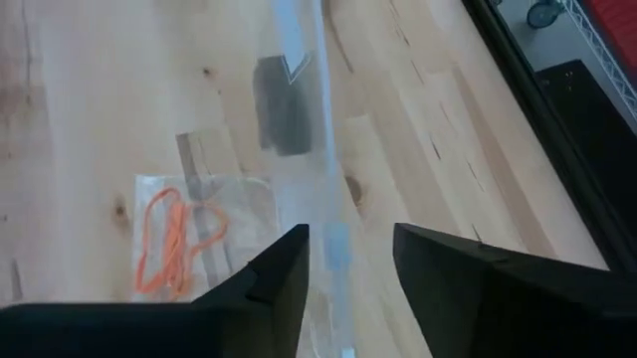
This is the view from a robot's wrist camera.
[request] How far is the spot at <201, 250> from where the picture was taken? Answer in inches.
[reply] 9.6 inches.
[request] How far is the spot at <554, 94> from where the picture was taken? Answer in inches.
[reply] 23.3 inches.
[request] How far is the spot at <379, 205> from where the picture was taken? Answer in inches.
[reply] 11.2 inches.
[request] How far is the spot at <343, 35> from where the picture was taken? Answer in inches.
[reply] 13.5 inches.
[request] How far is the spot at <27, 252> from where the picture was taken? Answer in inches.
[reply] 8.7 inches.
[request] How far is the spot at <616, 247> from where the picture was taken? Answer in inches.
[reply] 12.1 inches.
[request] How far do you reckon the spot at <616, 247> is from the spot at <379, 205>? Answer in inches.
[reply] 9.4 inches.
